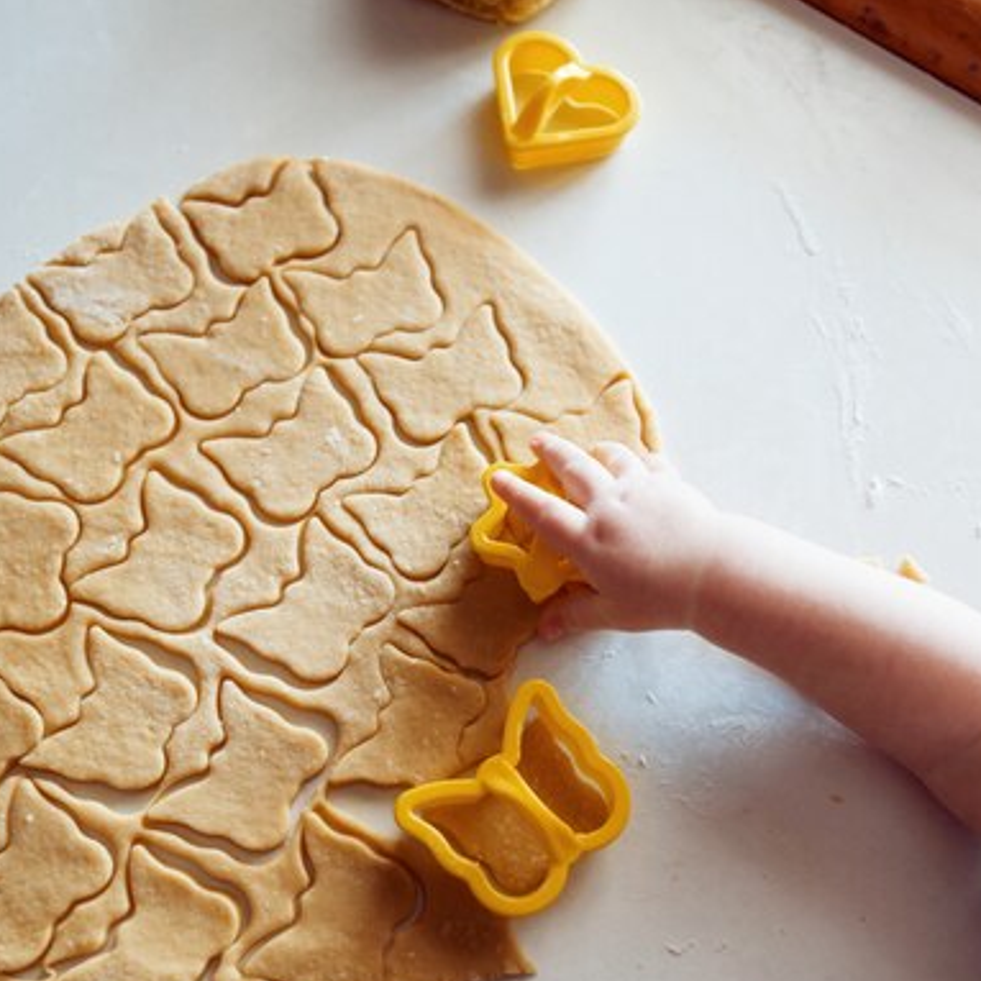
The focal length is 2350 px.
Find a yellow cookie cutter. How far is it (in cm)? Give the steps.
Pixel: (523, 800)
Edges: (449, 872), (592, 738)
Size in pixels = √((592 − 449)² + (872 − 738)²) = 196 px
Actual size ≈ 6.3 cm
Depth = focal length × actual size / size in pixels = 2350 × 6.3 / 196 = 75.5 cm
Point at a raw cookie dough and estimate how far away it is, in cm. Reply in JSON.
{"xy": [190, 605], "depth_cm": 78.8}
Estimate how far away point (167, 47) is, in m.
0.87
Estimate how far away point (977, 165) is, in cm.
88.0
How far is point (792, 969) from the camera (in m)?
0.76
